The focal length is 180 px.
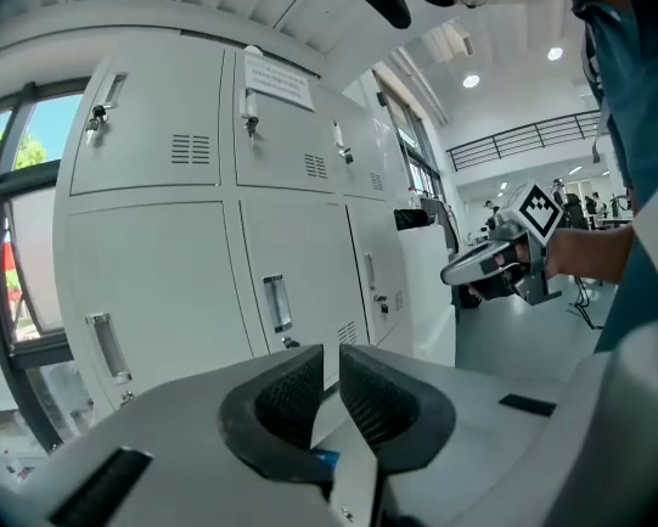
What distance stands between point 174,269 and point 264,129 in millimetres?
354

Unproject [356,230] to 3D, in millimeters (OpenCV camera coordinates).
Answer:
(84, -98, 539)

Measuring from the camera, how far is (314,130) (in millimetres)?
459

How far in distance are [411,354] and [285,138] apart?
0.928 m

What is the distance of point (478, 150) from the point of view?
4424 mm

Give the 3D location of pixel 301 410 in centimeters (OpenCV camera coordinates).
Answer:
(-1.5, 8.2, 8.6)

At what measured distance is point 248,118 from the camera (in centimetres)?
30.6

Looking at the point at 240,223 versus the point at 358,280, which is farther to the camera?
the point at 358,280

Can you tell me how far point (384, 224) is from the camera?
657 mm

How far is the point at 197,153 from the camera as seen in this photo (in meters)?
0.262

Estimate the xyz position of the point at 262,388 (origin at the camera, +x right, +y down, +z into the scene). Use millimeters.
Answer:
(-27, 52, 65)

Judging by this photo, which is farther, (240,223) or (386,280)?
(386,280)

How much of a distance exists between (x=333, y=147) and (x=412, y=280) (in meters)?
0.607

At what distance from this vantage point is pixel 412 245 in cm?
73.4

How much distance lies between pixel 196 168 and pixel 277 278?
0.848 ft

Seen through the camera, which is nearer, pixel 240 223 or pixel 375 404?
pixel 375 404

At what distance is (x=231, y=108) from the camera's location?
0.981ft

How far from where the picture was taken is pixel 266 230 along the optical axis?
0.352 metres

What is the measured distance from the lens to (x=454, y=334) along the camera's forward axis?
1005 mm

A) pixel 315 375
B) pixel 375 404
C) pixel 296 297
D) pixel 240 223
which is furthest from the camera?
pixel 296 297

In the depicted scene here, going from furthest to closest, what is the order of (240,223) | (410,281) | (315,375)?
(410,281) > (240,223) > (315,375)

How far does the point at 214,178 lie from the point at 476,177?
23.669 ft

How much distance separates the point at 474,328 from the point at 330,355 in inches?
74.51
